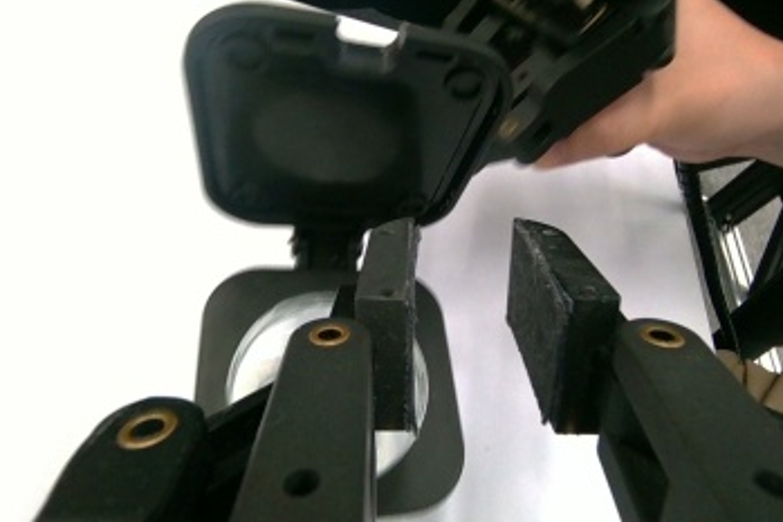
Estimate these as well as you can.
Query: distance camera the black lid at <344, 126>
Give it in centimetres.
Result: ~11.8 cm.
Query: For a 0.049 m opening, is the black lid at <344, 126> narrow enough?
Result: No.
